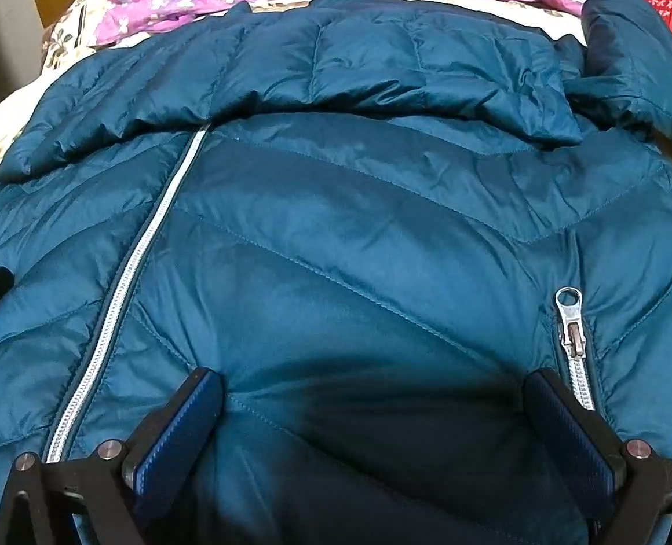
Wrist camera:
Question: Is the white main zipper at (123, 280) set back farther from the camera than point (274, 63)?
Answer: no

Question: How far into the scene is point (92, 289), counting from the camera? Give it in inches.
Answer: ~4.9 in

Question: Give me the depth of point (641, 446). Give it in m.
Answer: ~0.050 m

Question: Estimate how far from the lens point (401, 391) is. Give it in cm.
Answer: ~9.6 cm

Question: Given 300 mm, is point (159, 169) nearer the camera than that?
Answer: yes

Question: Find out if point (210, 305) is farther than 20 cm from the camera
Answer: no

